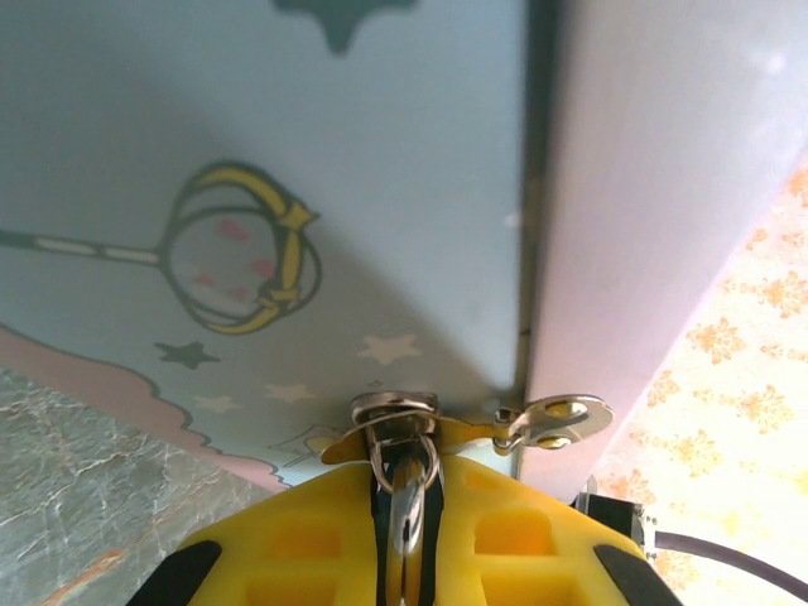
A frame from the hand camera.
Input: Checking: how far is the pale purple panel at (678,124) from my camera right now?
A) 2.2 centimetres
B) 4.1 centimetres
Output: B
